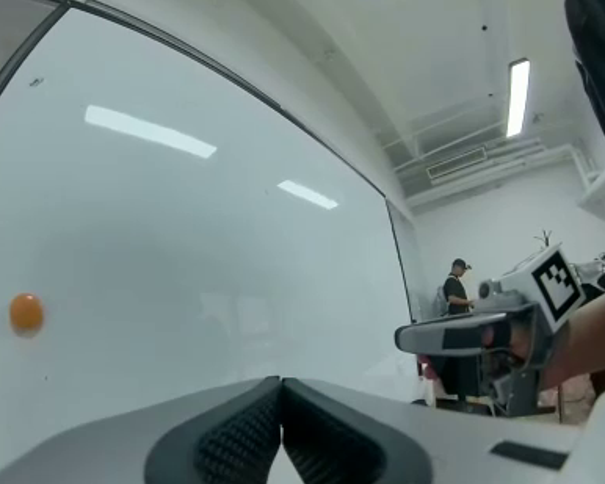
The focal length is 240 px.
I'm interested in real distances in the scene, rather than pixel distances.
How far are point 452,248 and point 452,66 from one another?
8.626 ft

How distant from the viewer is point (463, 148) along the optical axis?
3214mm

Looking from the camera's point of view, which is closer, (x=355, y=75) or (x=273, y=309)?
(x=273, y=309)

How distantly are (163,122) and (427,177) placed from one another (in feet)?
14.211

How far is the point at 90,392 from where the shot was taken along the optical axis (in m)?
0.141

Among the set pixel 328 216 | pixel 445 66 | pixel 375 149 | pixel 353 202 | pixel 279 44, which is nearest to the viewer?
pixel 328 216

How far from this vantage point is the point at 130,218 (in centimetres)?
22.5

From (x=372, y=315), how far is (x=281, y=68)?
1751mm

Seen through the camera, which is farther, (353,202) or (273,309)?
(353,202)

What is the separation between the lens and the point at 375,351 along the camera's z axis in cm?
59.2

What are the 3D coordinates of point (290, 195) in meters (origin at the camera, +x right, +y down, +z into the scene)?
(-0.023, -0.097, 0.481)

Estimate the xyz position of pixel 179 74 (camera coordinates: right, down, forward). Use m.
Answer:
(-0.205, -0.296, 0.334)

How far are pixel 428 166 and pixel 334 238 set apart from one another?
3605 millimetres

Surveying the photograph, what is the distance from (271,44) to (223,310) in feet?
6.801

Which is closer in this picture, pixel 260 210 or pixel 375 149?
pixel 260 210

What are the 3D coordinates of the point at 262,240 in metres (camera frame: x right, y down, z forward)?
(-0.065, -0.003, 0.378)

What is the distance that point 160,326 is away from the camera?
21.7cm

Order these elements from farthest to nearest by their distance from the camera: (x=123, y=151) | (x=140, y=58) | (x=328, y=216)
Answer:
(x=328, y=216) → (x=140, y=58) → (x=123, y=151)

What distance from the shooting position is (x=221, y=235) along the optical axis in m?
0.319

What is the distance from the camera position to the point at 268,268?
1.222 ft

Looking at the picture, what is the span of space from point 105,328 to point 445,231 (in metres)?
4.412

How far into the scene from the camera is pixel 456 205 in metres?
3.720

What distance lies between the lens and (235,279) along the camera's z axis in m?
0.315
